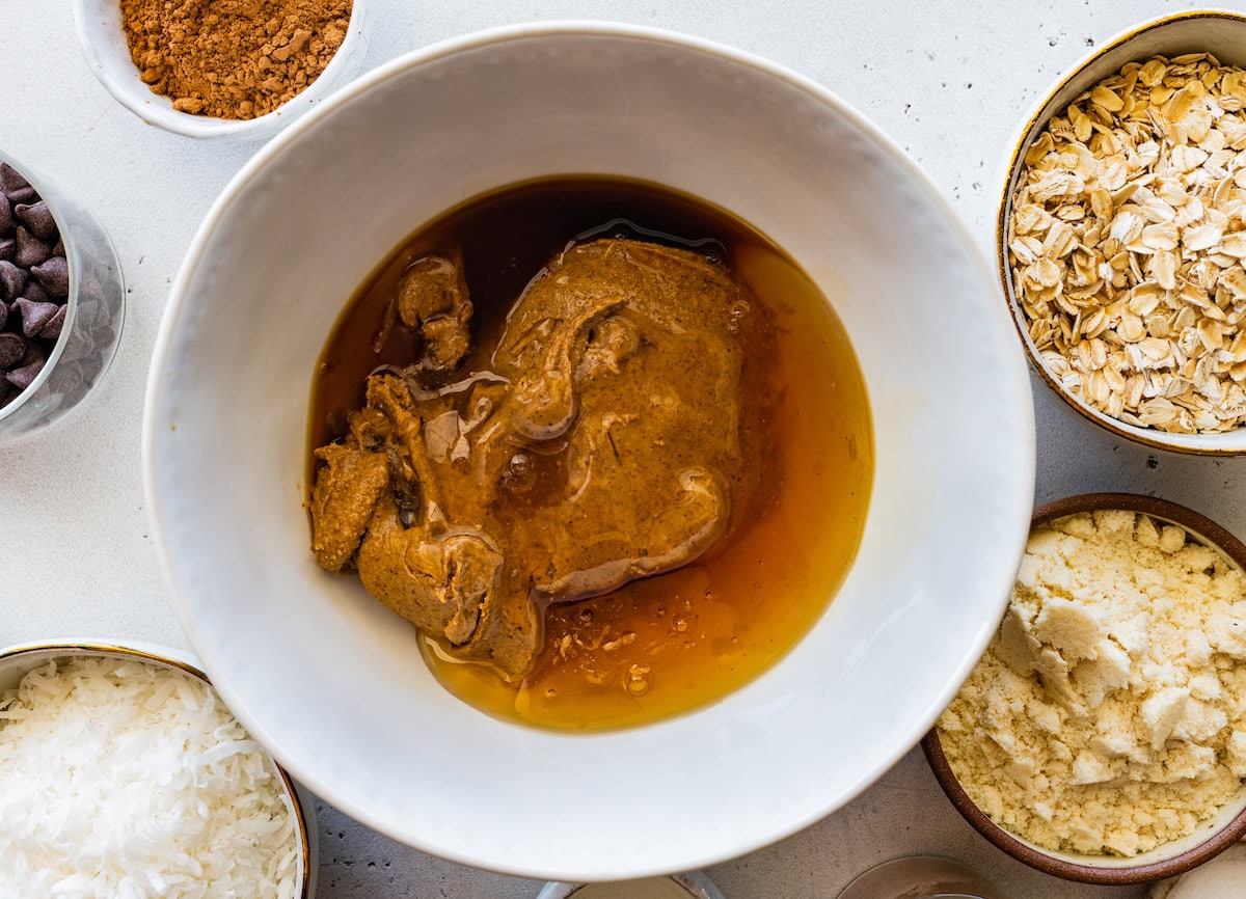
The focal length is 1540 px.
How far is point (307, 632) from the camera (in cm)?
41.1
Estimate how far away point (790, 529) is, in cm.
45.3
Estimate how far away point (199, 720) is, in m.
0.45
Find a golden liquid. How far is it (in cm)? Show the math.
Location: (783, 436)
Endpoints: (543, 182), (748, 680)
Size in pixels = √((748 − 543)² + (680 − 182)²) = 539 px
Real size ≈ 15.6 cm
Distance from the camera = focal length × real size / size in pixels = 1540 × 15.6 / 539 = 44.6 cm
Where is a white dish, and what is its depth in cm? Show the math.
Location: (368, 651)
Endpoints: (150, 397), (1028, 508)
Size in pixels = √((1028 − 150)² + (508 − 397)²) = 885 px
Real size ≈ 23.2 cm
Distance from the camera = focal length × real size / size in pixels = 1540 × 23.2 / 885 = 40.4 cm
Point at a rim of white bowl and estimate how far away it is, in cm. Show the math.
Location: (697, 45)
Endpoints: (242, 169), (946, 705)
Size in pixels = √((946 − 242)² + (705 − 169)²) = 885 px
Real size ≈ 22.0 cm
Distance from the camera = focal length × real size / size in pixels = 1540 × 22.0 / 885 = 38.3 cm
